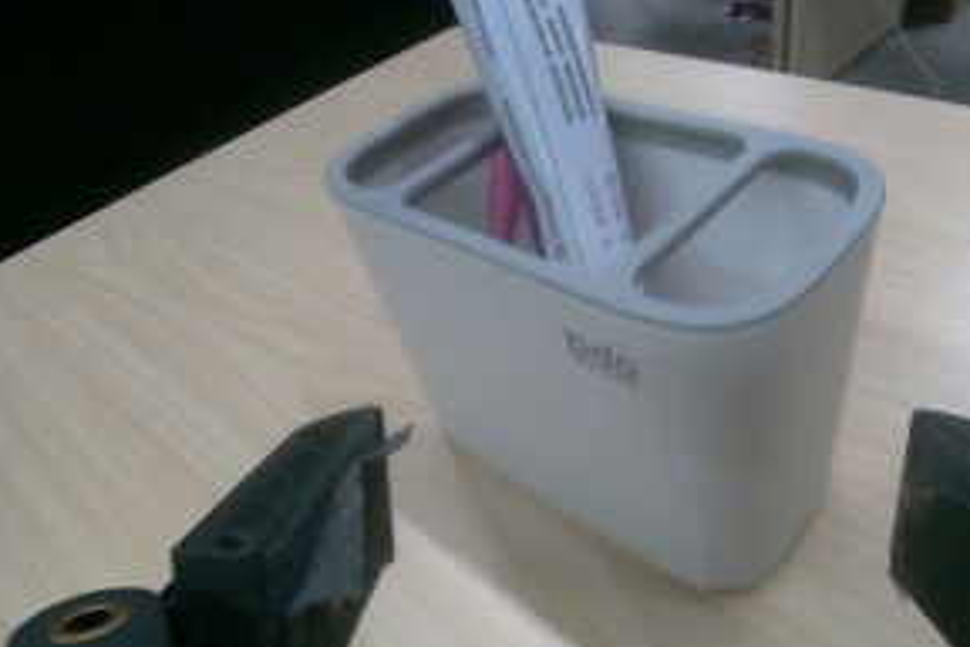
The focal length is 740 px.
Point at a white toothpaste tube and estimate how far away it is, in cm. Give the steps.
Position in the image: (530, 32)
Edges: (506, 140), (605, 107)
Size in pixels = √((605 − 506)² + (140 − 107)²) = 104 px
Physical size ≈ 2.9 cm
Depth = focal length × physical size / size in pixels = 740 × 2.9 / 104 = 20.6 cm
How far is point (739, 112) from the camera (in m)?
0.438
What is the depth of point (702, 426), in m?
0.165
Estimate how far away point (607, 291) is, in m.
0.154
